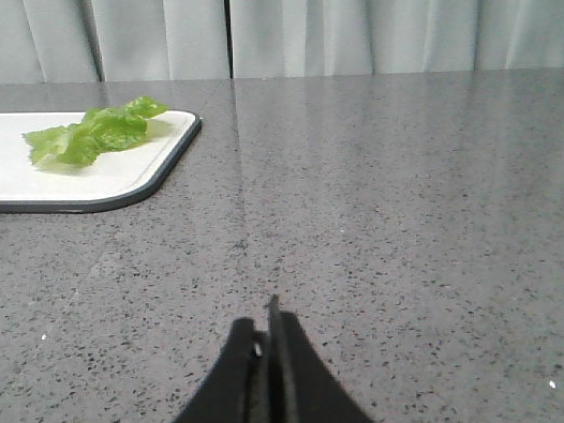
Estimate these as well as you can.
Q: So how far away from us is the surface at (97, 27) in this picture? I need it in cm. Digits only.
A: 74.0
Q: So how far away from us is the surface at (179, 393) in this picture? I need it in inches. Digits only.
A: 8.5
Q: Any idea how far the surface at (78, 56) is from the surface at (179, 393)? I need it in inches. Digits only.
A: 26.5
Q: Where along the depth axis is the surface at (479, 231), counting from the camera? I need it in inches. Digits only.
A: 13.1
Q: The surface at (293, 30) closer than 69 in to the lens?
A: yes
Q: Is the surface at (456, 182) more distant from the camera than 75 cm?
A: no
